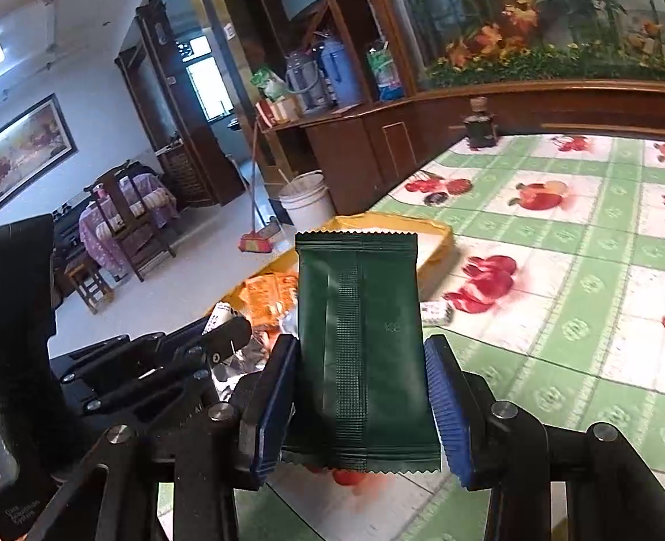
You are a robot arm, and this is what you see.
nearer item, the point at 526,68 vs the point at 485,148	The point at 485,148.
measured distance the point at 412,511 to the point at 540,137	64.0 cm.
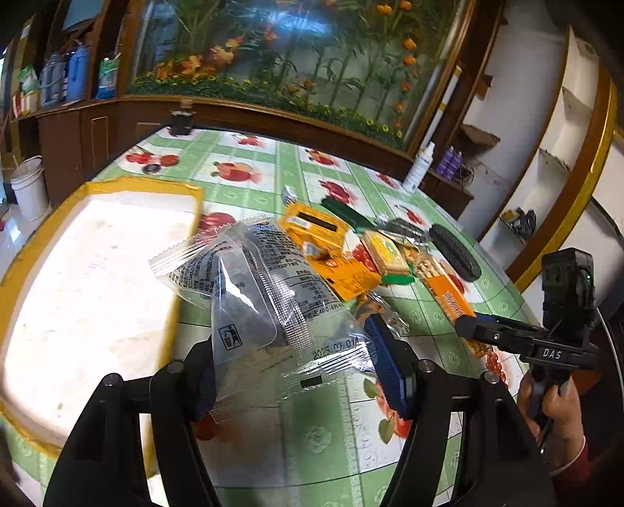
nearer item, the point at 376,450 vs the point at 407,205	The point at 376,450.
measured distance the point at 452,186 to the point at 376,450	164.4 cm.
